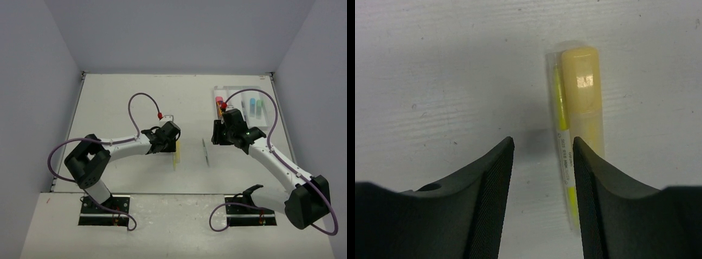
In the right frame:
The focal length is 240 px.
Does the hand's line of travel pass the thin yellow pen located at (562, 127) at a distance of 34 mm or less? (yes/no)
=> yes
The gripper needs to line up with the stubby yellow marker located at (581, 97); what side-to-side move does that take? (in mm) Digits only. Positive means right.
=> +27
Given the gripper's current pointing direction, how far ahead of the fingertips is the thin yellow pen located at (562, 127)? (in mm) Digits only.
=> 22
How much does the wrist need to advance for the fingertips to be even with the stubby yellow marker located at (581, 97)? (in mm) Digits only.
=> 31
